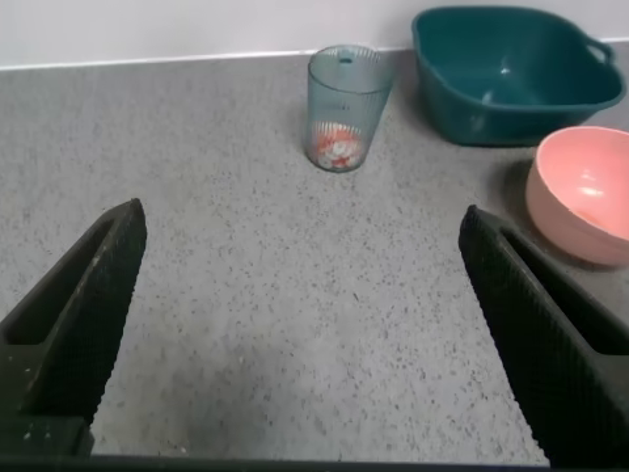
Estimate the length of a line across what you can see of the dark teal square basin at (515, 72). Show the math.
Actual size ~ 21.1 cm
Edge pixels: (418, 77), (621, 77)
Apparent size = 621 - 418 = 203 px
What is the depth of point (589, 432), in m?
0.072
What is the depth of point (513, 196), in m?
0.458
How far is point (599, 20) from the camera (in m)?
0.629
